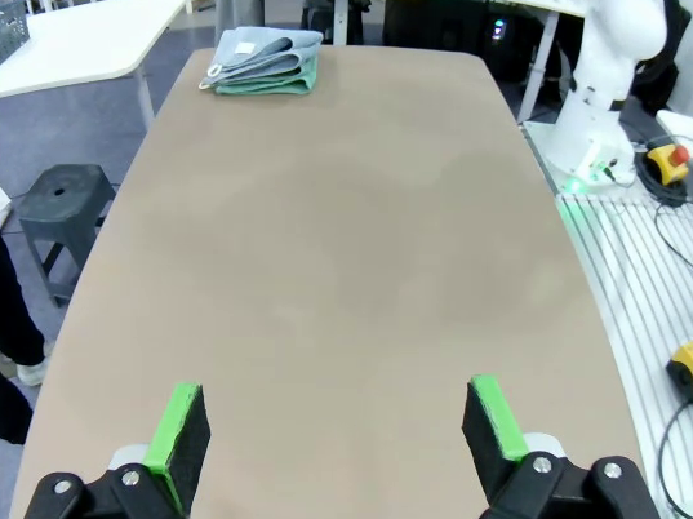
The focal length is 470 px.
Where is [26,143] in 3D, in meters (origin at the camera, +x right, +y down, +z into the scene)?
(-1.789, -0.655, 2.142)

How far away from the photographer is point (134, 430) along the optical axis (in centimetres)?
37.5

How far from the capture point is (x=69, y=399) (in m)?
0.388

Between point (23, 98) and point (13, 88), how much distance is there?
2295 mm

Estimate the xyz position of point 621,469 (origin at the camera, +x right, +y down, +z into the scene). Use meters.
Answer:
(0.062, 0.047, 0.085)

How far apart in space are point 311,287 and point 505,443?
1.311 ft

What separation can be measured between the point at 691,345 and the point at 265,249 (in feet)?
2.031

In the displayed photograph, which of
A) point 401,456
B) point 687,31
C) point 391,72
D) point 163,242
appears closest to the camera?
point 401,456

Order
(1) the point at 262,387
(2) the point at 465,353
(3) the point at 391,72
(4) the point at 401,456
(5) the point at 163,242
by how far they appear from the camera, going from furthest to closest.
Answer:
(3) the point at 391,72, (5) the point at 163,242, (2) the point at 465,353, (1) the point at 262,387, (4) the point at 401,456

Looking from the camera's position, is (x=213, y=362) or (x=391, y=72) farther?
(x=391, y=72)

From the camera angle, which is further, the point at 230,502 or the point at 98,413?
the point at 98,413

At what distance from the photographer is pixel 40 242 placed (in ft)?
5.135

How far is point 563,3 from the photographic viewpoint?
1.619m

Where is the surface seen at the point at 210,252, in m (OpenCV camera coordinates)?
(-0.154, -0.008, 0.518)

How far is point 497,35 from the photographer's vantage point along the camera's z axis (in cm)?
212.9

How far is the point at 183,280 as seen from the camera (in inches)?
19.32

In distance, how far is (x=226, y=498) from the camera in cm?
34.4

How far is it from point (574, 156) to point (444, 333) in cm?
57.2

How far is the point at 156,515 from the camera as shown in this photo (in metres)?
0.076

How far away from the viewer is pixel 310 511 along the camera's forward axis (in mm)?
342

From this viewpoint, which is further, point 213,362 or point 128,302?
point 128,302

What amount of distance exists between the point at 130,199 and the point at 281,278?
0.251 meters

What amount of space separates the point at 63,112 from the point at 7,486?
7.024 feet
